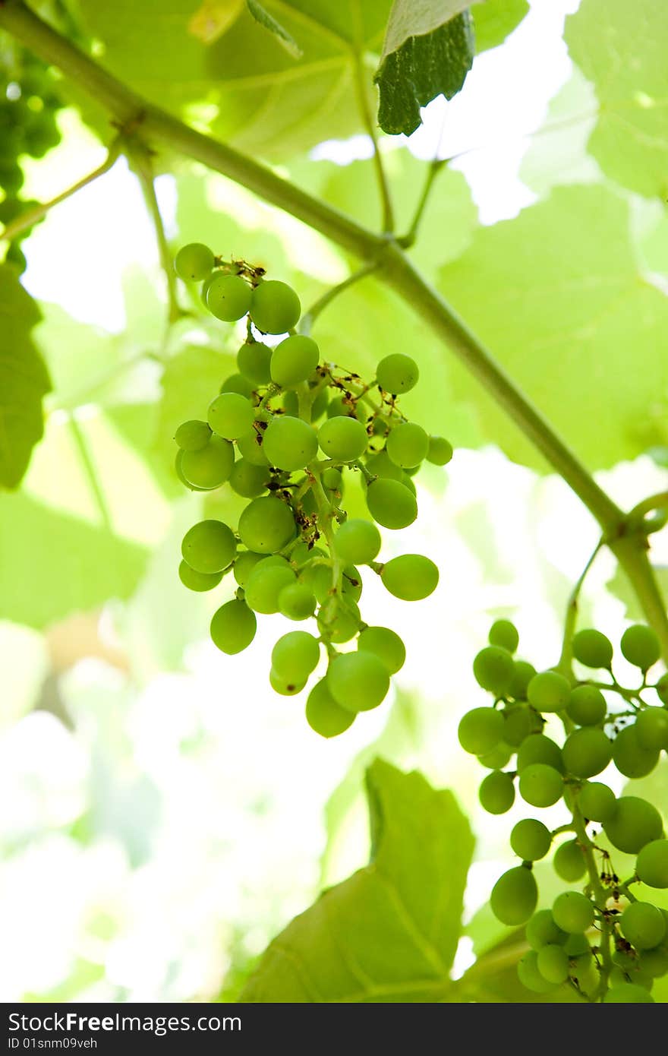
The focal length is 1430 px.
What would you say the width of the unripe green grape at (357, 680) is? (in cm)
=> 1.3 cm
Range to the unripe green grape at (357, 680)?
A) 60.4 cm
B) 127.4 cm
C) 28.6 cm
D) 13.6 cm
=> C
